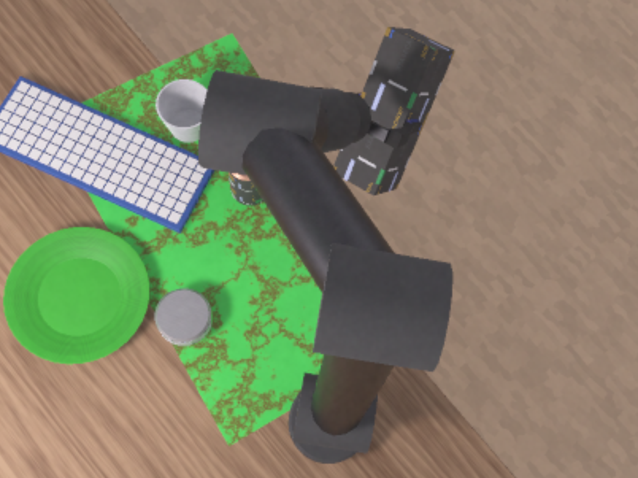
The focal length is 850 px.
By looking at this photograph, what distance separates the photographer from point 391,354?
69.3cm

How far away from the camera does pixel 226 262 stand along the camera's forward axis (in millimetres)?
1380

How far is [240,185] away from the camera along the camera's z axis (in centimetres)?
132.2

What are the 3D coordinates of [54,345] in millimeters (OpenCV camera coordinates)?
(-398, 161, 1317)

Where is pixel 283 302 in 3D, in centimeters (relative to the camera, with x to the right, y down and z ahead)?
(-5.7, 10.1, 136.6)

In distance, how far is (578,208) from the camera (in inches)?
94.22

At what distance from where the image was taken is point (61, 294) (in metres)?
1.349

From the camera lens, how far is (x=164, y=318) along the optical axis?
4.309 ft

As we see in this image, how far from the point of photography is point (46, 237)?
4.456ft

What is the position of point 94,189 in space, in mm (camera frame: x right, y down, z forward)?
(-359, -79, 1391)

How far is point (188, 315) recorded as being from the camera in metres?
1.317

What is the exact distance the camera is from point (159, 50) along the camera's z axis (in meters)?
2.472

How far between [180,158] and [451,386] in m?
1.124

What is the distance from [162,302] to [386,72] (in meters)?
0.518

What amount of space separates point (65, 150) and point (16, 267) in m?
0.207

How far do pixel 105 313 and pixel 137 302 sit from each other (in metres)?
0.052

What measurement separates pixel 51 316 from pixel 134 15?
1399mm
